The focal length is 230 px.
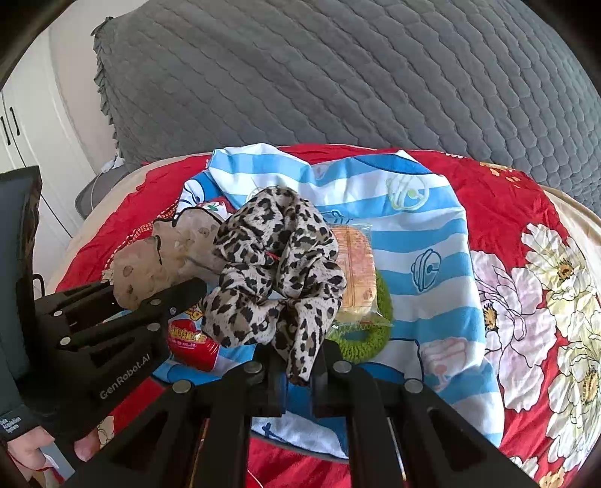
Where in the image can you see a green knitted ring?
(376,323)

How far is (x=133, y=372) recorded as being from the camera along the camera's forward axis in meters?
0.073

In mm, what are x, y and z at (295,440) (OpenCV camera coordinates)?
(-3, 102, 100)

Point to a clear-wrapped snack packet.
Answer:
(355, 263)

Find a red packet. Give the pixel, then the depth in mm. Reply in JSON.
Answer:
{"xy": [192, 342], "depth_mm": 135}

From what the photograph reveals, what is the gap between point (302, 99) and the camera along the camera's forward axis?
0.394 metres

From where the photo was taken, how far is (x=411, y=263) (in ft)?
0.591

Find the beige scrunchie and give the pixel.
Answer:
[177, 244]

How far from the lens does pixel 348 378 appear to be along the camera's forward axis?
72 millimetres

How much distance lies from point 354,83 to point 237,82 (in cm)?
24.3

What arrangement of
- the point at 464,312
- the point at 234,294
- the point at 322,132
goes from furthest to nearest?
the point at 322,132
the point at 464,312
the point at 234,294

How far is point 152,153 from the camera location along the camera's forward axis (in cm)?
54.0

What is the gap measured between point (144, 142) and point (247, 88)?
0.375m

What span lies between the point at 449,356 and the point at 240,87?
547 millimetres

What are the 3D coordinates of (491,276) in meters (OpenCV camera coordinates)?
(0.180, 0.017, 0.162)

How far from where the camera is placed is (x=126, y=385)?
0.068m

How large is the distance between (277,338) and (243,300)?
0.020m

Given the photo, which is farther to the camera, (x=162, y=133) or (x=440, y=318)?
(x=162, y=133)

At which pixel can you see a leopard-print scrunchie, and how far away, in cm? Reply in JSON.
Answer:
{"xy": [278, 263], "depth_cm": 10.2}

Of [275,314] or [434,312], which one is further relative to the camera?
[434,312]

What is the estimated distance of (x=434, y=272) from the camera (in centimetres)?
15.6

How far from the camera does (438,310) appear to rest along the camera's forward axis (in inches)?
5.31
